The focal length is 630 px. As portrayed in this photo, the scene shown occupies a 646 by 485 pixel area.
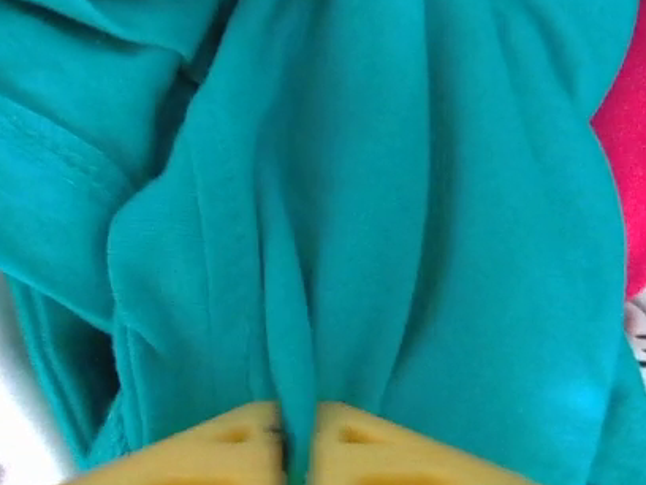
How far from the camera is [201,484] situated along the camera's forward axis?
0.239 feet

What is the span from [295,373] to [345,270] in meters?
0.020

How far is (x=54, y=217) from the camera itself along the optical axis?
9.8 cm

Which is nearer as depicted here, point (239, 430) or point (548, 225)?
point (239, 430)

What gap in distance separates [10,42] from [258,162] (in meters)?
0.046

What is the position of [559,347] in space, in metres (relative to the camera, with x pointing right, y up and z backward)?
(0.041, -0.018, -0.111)

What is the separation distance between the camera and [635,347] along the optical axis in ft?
0.476

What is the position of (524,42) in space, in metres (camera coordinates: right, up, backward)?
(0.042, 0.042, -0.130)

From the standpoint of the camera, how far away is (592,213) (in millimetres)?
122

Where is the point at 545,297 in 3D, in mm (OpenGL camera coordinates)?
(39, -9, -112)

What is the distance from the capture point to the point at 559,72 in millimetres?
133

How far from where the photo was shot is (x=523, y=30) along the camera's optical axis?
131mm

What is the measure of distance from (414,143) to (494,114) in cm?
2.0

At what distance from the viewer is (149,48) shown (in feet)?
0.352

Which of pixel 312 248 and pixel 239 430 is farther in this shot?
pixel 312 248

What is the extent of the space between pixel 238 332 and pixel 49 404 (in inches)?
1.50

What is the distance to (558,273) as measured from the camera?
0.376ft

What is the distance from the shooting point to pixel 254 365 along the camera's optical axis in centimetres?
9.6
